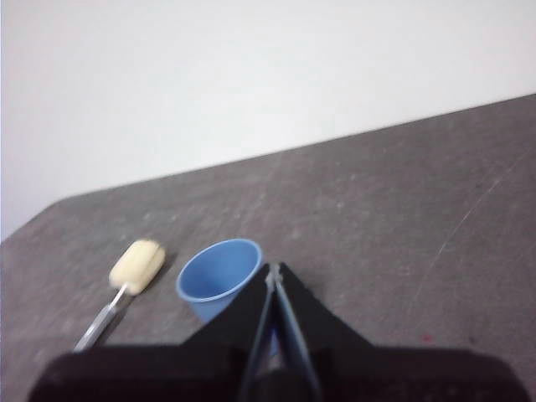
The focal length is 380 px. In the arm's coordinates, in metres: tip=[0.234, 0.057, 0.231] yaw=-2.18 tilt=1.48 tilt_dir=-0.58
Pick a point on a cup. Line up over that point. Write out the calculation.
Cup: at (219, 273)
Where the gripper would land: below the image
Error right in the image ≈ -0.096 m
Error up in the image ≈ 0.204 m
Image right, in the arm's axes = (cos(yaw), sin(yaw)) = (cos(-2.18), sin(-2.18)) = (-0.572, -0.820)
Image up, in the arm's axes = (-sin(yaw), cos(yaw)) = (0.820, -0.572)
Move = error right · image right + error up · image up = -0.096 · (-0.572, -0.820) + 0.204 · (0.820, -0.572) = (0.222, -0.038) m
New position = tip + move = (0.234, 0.057) + (0.222, -0.038) = (0.456, 0.019) m
Distance to move = √(0.222² + (-0.038)²) = 0.225 m
Lined up to begin with (within 0.02 m)? 0.225 ≥ 0.02, so no
